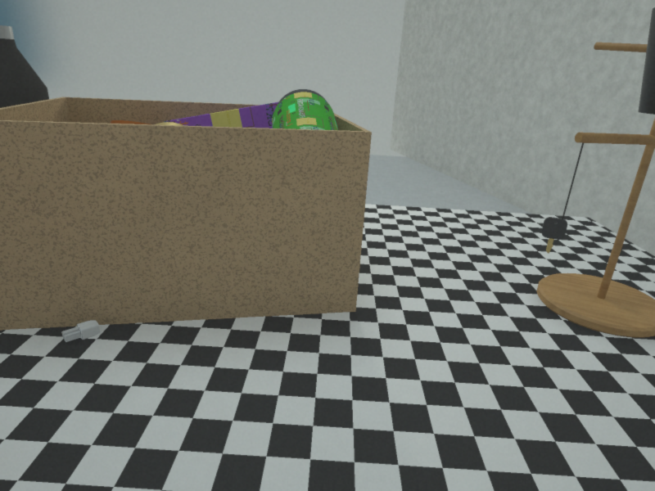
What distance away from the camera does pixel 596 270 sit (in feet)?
2.314

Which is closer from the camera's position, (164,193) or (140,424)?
(140,424)

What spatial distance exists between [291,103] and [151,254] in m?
0.246

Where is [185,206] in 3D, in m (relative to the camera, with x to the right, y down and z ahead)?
(-0.149, -0.041, 0.455)

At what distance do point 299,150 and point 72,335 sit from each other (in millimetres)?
305

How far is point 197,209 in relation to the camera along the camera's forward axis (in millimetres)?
458

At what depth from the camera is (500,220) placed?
0.929 metres

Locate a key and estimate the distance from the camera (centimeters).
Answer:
(553,230), 53.4 centimeters

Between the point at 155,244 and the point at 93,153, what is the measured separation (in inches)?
4.22

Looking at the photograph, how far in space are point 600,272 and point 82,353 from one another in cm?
73.7

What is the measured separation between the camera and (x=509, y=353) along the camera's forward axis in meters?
0.477

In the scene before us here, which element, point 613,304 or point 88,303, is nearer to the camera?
point 88,303

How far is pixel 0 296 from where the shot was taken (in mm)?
454

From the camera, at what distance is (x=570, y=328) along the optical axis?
1.749ft

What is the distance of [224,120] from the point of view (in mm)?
641

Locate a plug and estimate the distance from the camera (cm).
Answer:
(82, 331), 45.5 cm

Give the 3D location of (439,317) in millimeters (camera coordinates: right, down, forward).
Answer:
(140, 90, 542)

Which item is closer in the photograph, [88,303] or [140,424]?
[140,424]

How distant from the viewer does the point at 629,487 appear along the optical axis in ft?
1.069
